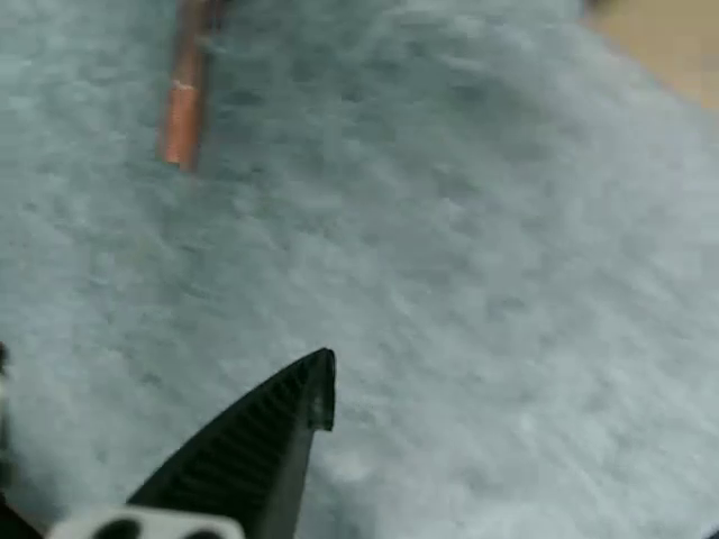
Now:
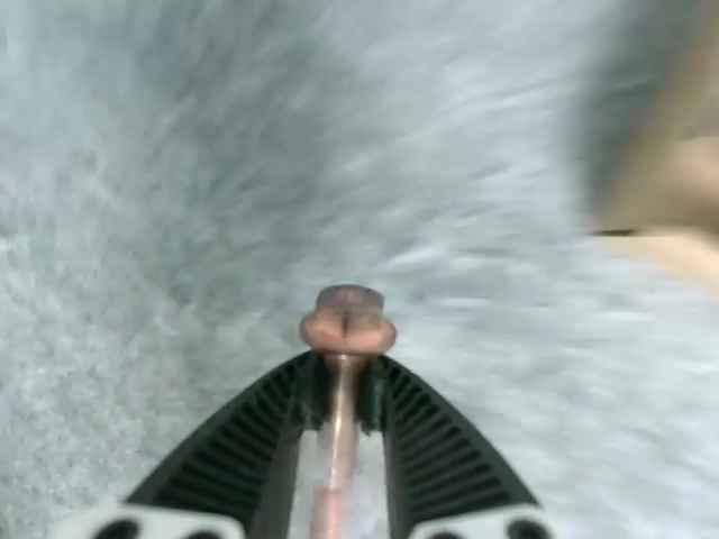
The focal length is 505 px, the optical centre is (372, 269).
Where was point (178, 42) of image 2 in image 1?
out of view
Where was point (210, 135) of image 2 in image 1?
out of view
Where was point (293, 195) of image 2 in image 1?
out of view
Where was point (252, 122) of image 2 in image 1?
out of view
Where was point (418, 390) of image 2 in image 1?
on the gripper
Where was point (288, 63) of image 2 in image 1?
out of view
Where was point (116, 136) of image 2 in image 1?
out of view
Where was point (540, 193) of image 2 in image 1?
out of view
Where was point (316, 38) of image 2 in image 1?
out of view
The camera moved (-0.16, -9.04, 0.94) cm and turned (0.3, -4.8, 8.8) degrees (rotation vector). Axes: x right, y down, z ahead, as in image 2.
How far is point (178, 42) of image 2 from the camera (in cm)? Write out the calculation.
Same point in image 1: out of view, so can't triangulate
Depth by eye ≈ 18.2 cm
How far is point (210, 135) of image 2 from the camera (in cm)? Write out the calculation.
Same point in image 1: out of view, so can't triangulate
Depth by eye ≈ 18.6 cm
